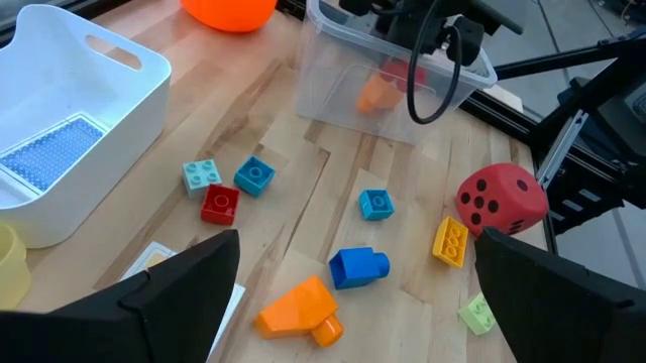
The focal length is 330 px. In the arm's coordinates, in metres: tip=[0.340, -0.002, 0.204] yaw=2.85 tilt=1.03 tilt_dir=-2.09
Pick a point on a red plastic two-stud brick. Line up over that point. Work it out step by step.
Red plastic two-stud brick: at (218, 207)
Spot straight below the gripper: (246, 353)
Offset right in the image ≈ -0.048 m
Offset up in the image ≈ 0.122 m
Image right, in the arm's axes = (cos(yaw), sin(yaw)) = (cos(2.85), sin(2.85)) = (-0.958, 0.287)
Image up, in the arm's axes = (-sin(yaw), cos(yaw)) = (-0.287, -0.958)
Move = offset right · image right + offset up · image up = -0.048 · (-0.958, 0.287) + 0.122 · (-0.287, -0.958) = (0.011, -0.131) m
New position = tip + move = (0.340, -0.002) + (0.011, -0.131) = (0.351, -0.133) m
Length of the move = √(0.011² + (-0.131)²) = 0.131 m
Lined up before the move (within 0.02 m)? 0.131 ≥ 0.02, so no
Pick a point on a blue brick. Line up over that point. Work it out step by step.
Blue brick: at (359, 265)
Spot straight below the gripper: (246, 353)
Offset right in the image ≈ 0.096 m
Offset up in the image ≈ 0.081 m
Image right, in the arm's axes = (cos(yaw), sin(yaw)) = (cos(2.85), sin(2.85)) = (-0.958, 0.287)
Image up, in the arm's axes = (-sin(yaw), cos(yaw)) = (-0.287, -0.958)
Move = offset right · image right + offset up · image up = 0.096 · (-0.958, 0.287) + 0.081 · (-0.287, -0.958) = (-0.115, -0.050) m
New position = tip + move = (0.340, -0.002) + (-0.115, -0.050) = (0.225, -0.052) m
Length of the move = √((-0.115)² + (-0.050)²) = 0.125 m
Lined up before the move (within 0.02 m)? 0.125 ≥ 0.02, so no
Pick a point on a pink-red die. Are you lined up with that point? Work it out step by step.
Pink-red die: at (501, 200)
Spot straight below the gripper: (246, 353)
Offset right in the image ≈ 0.280 m
Offset up in the image ≈ 0.179 m
Image right, in the arm's axes = (cos(yaw), sin(yaw)) = (cos(2.85), sin(2.85)) = (-0.958, 0.287)
Image up, in the arm's axes = (-sin(yaw), cos(yaw)) = (-0.287, -0.958)
Move = offset right · image right + offset up · image up = 0.280 · (-0.958, 0.287) + 0.179 · (-0.287, -0.958) = (-0.320, -0.091) m
New position = tip + move = (0.340, -0.002) + (-0.320, -0.091) = (0.020, -0.093) m
Length of the move = √((-0.320)² + (-0.091)²) = 0.333 m
Lined up (within 0.02 m)? 0.333 ≥ 0.02, so no
